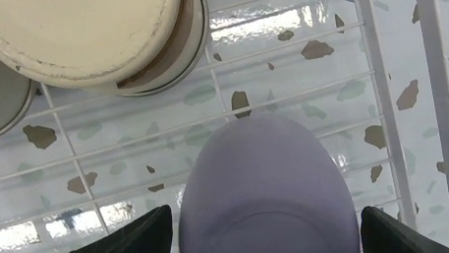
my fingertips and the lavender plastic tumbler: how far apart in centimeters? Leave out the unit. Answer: 3.5
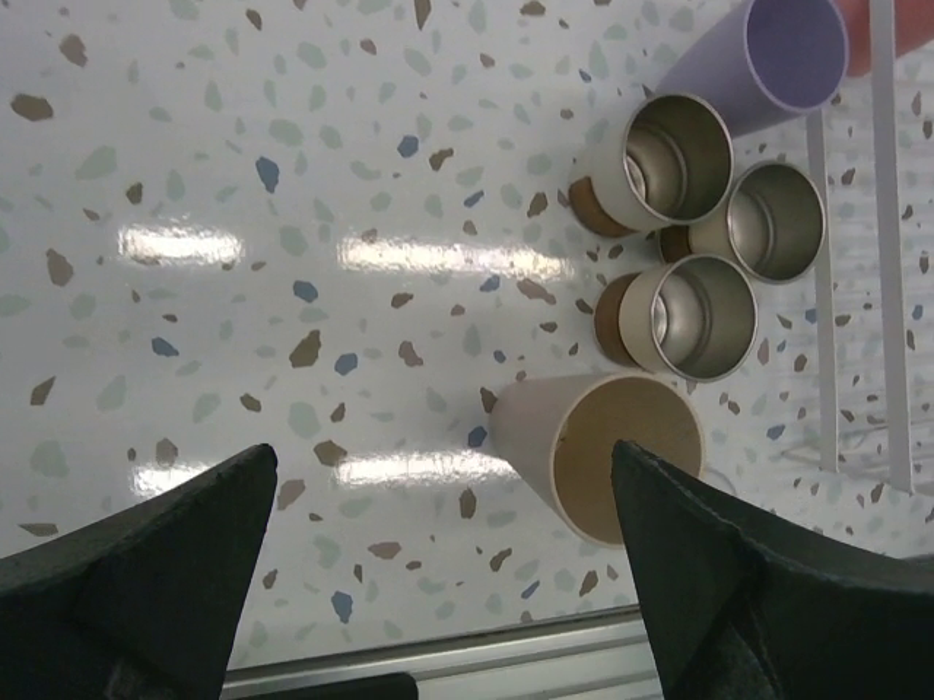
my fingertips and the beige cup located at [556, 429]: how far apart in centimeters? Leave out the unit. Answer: 12.2
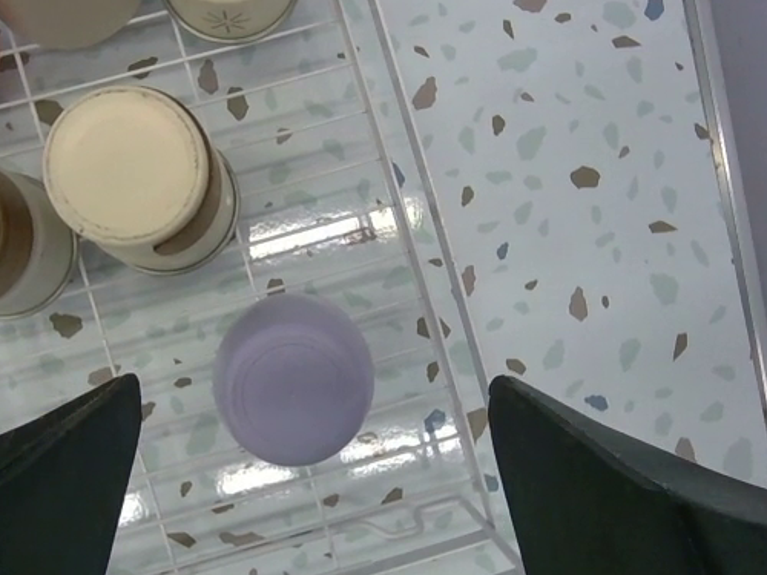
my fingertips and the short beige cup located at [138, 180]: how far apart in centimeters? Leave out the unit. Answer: 13.1
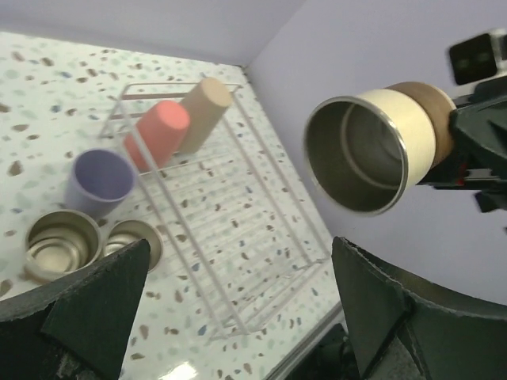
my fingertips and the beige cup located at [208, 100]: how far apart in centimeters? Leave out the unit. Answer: 38.2
